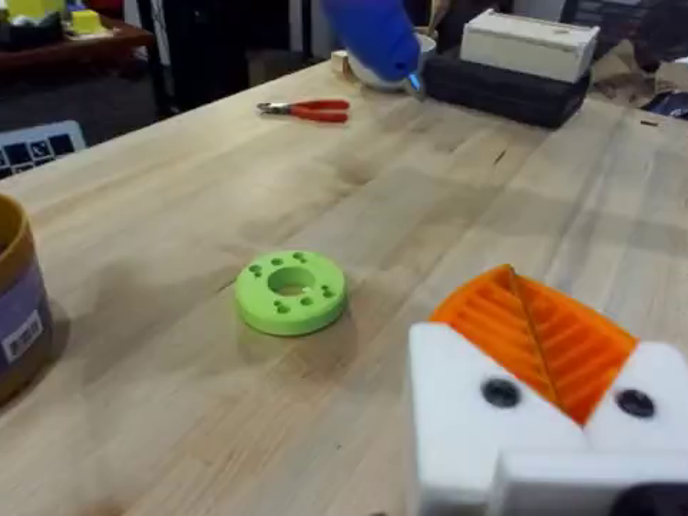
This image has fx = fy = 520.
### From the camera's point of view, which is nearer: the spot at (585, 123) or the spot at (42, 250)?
Pretty sure it's the spot at (42, 250).

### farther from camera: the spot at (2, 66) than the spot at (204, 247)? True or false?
True

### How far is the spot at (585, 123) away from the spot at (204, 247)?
That's roughly 24.5 inches.

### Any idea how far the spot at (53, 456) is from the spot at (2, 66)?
About 51.0 inches apart.

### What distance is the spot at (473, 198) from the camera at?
Maybe 23.1 inches.

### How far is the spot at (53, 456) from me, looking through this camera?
Close to 12.6 inches.

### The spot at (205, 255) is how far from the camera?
19.1 inches.

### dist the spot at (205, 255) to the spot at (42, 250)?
Best guess: 5.6 inches.

